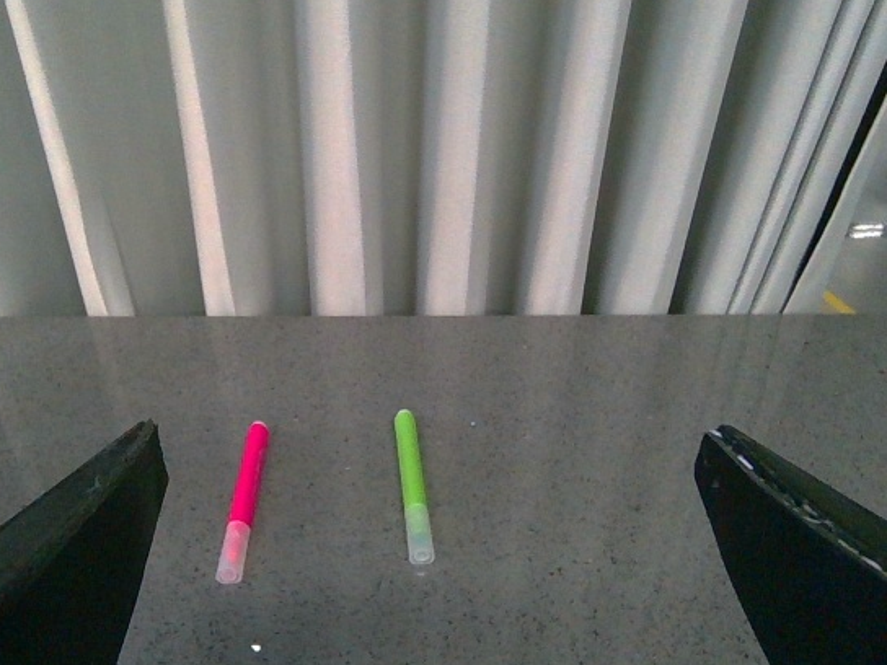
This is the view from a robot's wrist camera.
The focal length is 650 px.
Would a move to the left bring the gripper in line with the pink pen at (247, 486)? yep
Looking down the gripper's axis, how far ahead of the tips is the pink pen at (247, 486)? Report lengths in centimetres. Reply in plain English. Along the gripper's pointing direction, the pink pen at (247, 486) lies ahead of the fingertips by 24.5cm.
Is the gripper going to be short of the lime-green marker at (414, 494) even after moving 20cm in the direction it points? yep
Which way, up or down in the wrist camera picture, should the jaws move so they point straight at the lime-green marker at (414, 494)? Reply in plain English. As shown by the wrist cam, the gripper reaches the lime-green marker at (414, 494) in aim by moving down.
